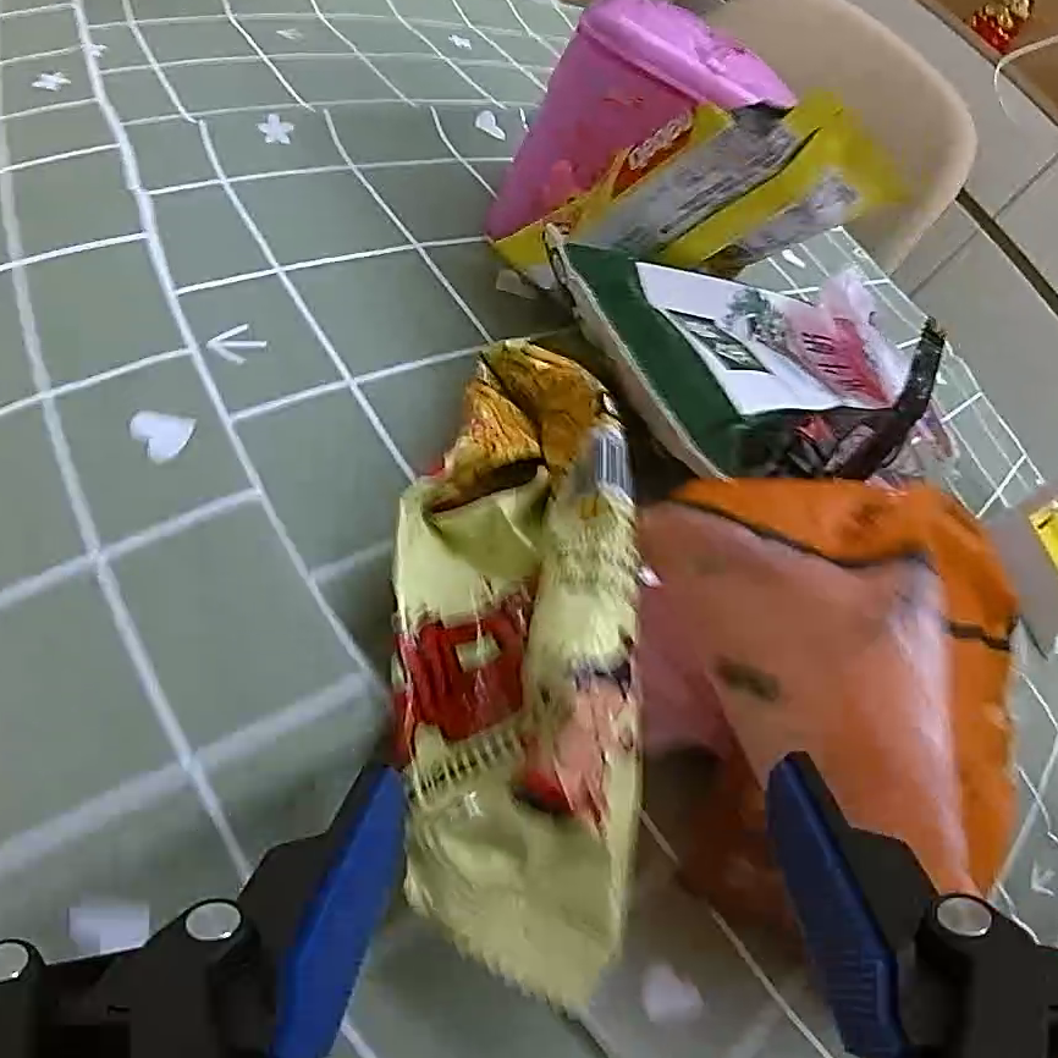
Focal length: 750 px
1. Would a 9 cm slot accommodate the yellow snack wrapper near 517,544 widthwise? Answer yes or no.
Yes.
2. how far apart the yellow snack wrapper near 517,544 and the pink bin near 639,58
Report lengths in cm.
14.5 cm.
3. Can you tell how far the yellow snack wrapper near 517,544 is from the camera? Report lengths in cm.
15.2 cm.
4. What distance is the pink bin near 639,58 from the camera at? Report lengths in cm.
17.2 cm.
